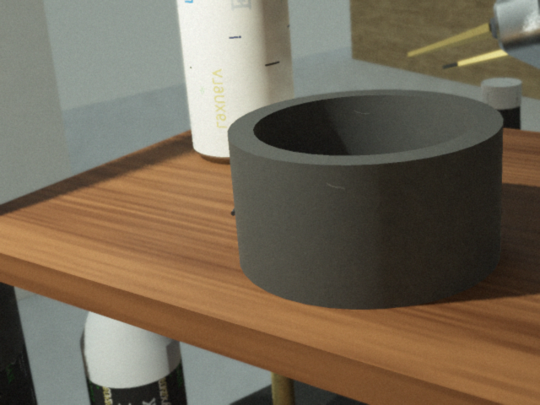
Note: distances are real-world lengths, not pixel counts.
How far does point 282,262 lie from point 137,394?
26.4 cm

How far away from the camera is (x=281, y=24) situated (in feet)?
1.326

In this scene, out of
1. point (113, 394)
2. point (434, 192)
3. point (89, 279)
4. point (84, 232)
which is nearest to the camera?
point (434, 192)

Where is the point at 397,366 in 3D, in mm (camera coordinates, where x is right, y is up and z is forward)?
(35, -45, 238)

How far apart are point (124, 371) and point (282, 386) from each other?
136 millimetres

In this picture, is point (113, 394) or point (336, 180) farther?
point (113, 394)

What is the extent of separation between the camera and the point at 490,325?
25.5cm

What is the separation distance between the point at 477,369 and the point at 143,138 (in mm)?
4272

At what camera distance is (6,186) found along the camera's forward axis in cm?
262.3

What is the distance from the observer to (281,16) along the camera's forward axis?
1.323 feet

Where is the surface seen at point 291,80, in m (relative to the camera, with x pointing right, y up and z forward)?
(0.011, 0.060, 0.420)

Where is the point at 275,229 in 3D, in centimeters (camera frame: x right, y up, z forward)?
(0.2, -0.8, 27.4)

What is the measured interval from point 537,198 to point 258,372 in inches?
76.52

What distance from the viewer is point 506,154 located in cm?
40.2

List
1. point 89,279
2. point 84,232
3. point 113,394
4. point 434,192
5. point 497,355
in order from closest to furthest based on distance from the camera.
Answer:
point 497,355
point 434,192
point 89,279
point 84,232
point 113,394

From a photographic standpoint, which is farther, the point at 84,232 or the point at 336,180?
the point at 84,232

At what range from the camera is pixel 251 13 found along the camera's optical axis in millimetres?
392

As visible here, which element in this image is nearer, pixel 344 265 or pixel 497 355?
pixel 497 355

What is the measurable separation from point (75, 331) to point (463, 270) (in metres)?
2.364

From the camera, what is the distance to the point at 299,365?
0.257m

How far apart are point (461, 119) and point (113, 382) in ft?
0.951

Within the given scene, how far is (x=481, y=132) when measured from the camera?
0.899ft

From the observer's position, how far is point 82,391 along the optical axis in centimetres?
221.1
